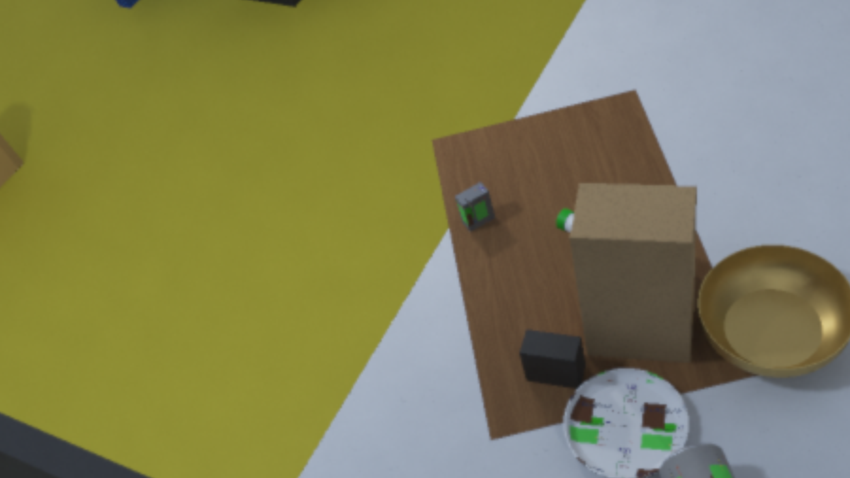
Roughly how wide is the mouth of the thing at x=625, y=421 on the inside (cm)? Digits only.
14.2

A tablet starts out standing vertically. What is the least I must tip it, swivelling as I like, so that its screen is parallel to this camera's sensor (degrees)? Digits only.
48

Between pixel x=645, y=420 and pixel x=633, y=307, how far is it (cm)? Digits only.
14.1

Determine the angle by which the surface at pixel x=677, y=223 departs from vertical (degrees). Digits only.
90

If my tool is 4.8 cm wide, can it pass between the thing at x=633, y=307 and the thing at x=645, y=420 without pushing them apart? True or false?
False

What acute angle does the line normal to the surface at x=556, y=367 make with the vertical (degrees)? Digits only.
88

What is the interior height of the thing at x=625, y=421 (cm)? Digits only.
1.4

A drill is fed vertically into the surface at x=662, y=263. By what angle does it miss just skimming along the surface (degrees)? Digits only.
0

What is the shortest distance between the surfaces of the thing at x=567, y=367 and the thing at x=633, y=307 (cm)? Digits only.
1.5

